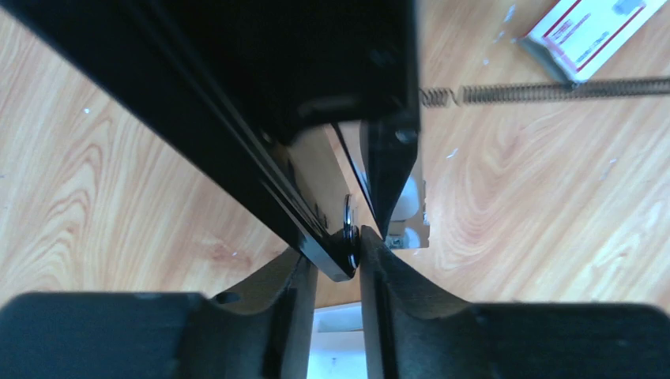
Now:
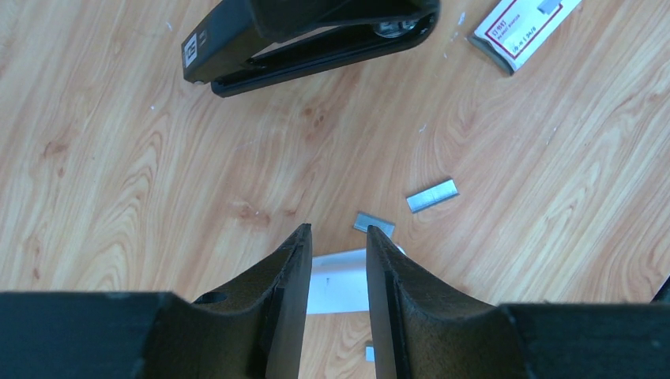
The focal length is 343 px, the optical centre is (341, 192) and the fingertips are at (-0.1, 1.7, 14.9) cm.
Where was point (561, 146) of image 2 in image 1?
[618, 182]
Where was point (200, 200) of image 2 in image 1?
[157, 235]
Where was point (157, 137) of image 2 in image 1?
[95, 152]
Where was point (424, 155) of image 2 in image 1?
[452, 188]
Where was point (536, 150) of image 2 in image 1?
[588, 186]
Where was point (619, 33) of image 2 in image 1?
out of view
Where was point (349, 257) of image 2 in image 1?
[353, 317]
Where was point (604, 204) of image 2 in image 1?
[662, 251]
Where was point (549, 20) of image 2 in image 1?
[626, 24]
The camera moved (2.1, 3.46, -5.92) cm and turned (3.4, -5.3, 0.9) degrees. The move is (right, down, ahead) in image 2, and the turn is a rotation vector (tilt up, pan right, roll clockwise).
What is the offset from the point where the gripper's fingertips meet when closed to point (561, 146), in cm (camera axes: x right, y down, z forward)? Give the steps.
In image 1: (618, 182)
Lens distortion: small
Without the rotation = (618, 182) rotated by (-3.4, 5.3, -0.9) degrees = (675, 197)
Disparity in x = 675 - 561 = 114 px
Pixels from centre = 675 - 341 = 334 px
Depth = (focal length * move right - pixels from centre * move ahead) / disparity = (343 * 2.1 - 334 * (-5.92)) / 114 = (720.3 - (-1977.28)) / 114 = 2697.58 / 114 = 23.7 cm
Right of the camera ≈ 15.4 cm
Down from the camera ≈ -3.2 cm
From the fingertips = (right, down, depth) - fingertips = (15.4, -3.2, 23.7) - (-0.1, 1.7, 14.9) = (15.5, -4.9, 8.8) cm
Is that point where the fingertips would close? no
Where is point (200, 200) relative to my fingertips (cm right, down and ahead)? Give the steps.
In image 1: (157, 235)
Lens distortion: small
Without the rotation = (157, 235) rotated by (-3.4, 5.3, -0.9) degrees = (195, 256)
Disparity in y = 256 - 200 = 56 px
Pixels from centre = 256 - 192 = 64 px
Depth = (focal length * move down - pixels from centre * move ahead) / disparity = (343 * 3.46 - 64 * (-5.92)) / 56 = (1186.78 - (-378.88)) / 56 = 1565.66 / 56 = 28.0 cm
Right of the camera = (x - centre x) * depth / focal length = (200 - 341) * 28.0 / 343 = -11.5 cm
Down from the camera = (y - centre y) * depth / focal length = (200 - 192) * 28.0 / 343 = 0.7 cm
From the fingertips = (right, down, depth) - fingertips = (-11.5, 0.7, 28.0) - (-0.1, 1.7, 14.9) = (-11.4, -1.0, 13.1) cm
Is that point where the fingertips would close? no
